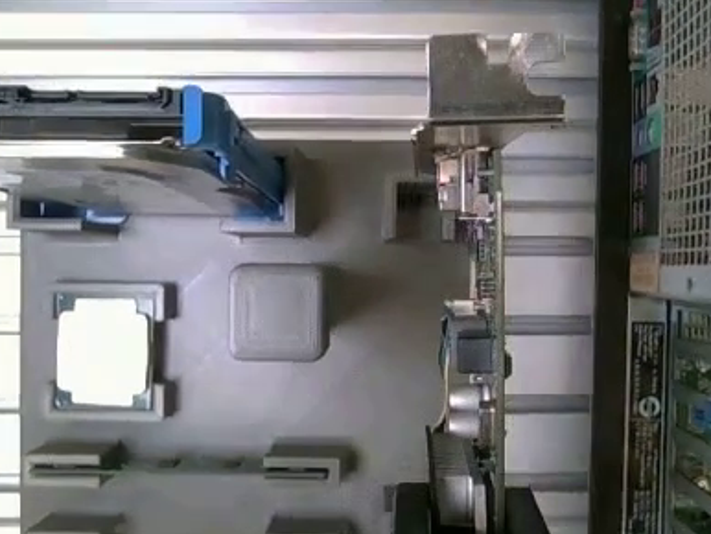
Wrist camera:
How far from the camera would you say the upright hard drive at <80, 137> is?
0.210 m or so.
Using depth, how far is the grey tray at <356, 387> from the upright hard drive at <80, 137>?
Around 0.189 m.
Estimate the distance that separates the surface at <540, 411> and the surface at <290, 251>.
approx 0.147 m
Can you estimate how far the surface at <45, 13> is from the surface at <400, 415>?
Looks like 0.267 m.
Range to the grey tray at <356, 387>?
Roughly 0.354 m.
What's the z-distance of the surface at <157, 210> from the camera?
Looks like 0.341 m.
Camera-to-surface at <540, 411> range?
Approximately 0.354 m.
